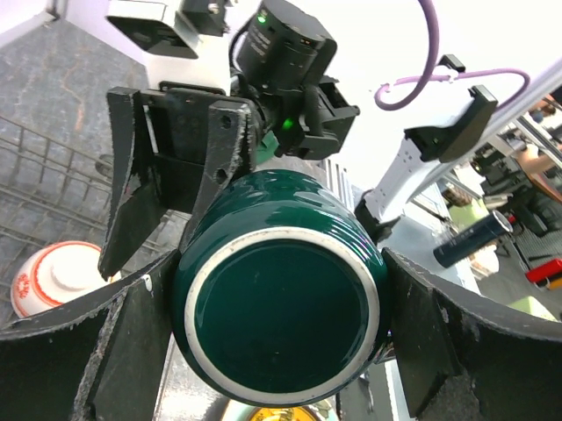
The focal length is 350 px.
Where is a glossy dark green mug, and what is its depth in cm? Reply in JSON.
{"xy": [282, 300], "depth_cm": 11.8}
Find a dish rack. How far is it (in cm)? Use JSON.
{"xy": [55, 188], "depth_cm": 48.9}
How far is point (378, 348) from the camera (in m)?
0.125
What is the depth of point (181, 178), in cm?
25.4
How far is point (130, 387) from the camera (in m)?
0.094
